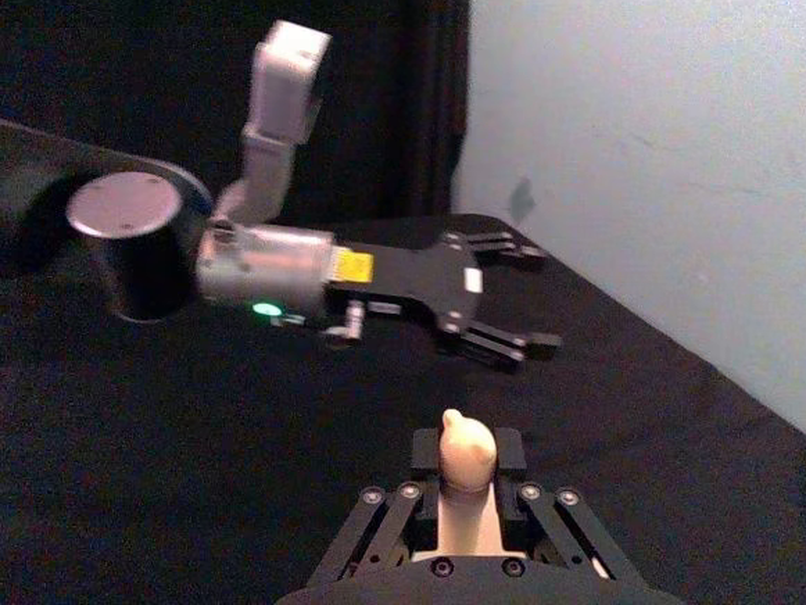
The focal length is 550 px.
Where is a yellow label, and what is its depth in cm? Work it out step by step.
Location: (353, 265)
Opposite edges: (337, 267), (372, 267)
Size in pixels = 372 - 337 = 35 px
Actual size ≈ 2.2 cm
Distance = focal length · actual size / size in pixels = 550 · 2.2 / 35 = 34.6 cm
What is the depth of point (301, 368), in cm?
47.5
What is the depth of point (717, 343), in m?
0.523
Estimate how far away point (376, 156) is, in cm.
96.4
